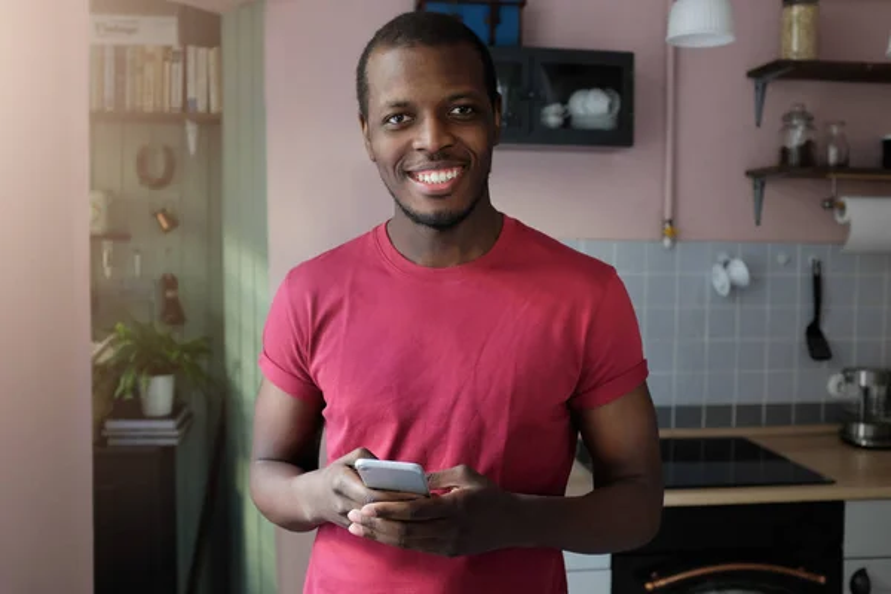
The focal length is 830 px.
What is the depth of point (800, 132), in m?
2.37
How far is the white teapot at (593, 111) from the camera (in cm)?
226.0
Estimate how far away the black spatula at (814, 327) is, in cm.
248.8
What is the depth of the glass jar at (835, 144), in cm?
237.5
